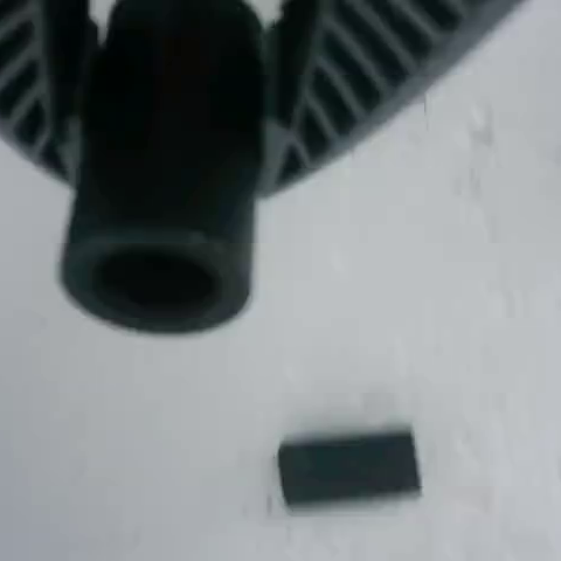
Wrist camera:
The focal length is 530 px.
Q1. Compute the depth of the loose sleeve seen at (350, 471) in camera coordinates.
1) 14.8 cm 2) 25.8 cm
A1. 2

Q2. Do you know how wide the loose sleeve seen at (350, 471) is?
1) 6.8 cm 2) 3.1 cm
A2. 2

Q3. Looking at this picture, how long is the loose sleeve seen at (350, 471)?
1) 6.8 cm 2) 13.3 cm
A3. 1

